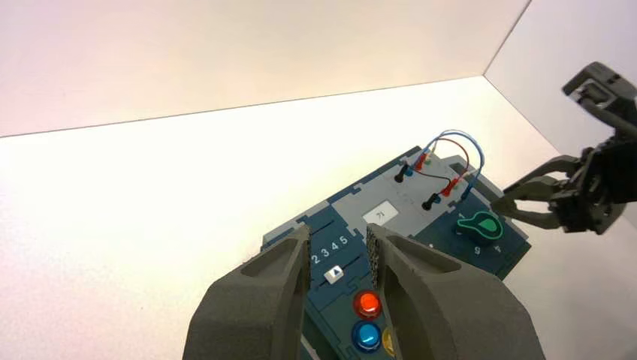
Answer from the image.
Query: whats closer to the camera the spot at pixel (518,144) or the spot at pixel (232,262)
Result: The spot at pixel (232,262).
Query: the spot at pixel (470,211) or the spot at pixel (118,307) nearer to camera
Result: The spot at pixel (118,307).
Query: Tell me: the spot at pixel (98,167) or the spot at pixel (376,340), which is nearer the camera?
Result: The spot at pixel (376,340).
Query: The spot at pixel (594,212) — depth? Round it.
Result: 29 cm.
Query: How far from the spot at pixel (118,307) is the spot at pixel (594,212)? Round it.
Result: 49 cm.
